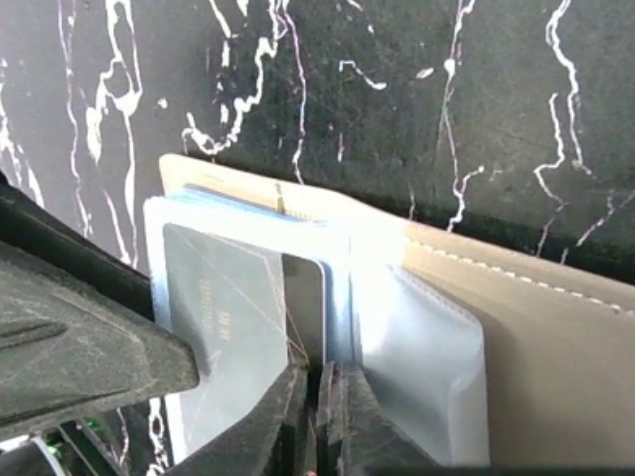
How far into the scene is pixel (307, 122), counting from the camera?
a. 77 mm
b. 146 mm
b. 146 mm
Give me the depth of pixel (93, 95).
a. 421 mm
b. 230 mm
b. 230 mm
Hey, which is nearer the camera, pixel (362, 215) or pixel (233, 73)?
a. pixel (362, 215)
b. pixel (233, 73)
a. pixel (362, 215)
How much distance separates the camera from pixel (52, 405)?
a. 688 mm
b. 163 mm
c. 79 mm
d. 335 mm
b. 163 mm
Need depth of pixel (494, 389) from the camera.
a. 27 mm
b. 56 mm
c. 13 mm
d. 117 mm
d. 117 mm
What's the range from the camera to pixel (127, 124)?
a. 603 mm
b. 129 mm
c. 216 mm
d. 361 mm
c. 216 mm
